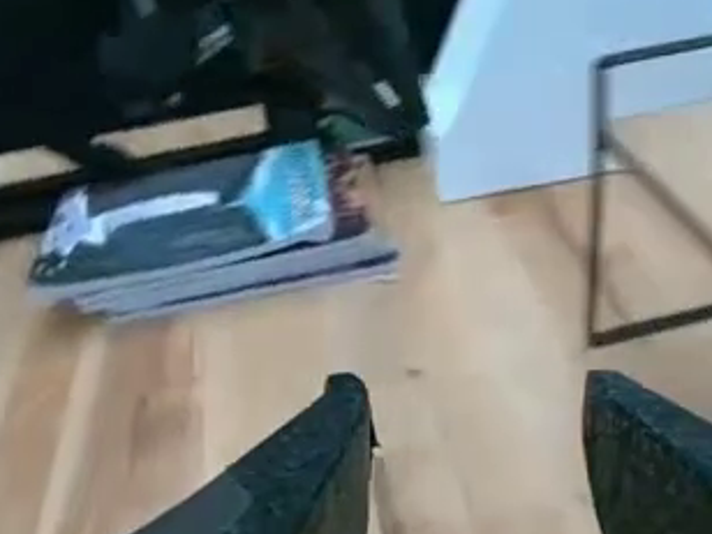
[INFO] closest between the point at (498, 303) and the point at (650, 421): the point at (650, 421)
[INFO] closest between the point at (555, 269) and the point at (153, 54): the point at (153, 54)
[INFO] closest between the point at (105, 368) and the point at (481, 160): the point at (105, 368)
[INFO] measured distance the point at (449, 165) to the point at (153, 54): 33.3 centimetres
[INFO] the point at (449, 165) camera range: 58.9 centimetres
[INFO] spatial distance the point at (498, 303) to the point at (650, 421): 41.7 centimetres
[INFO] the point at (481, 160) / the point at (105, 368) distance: 31.6 centimetres
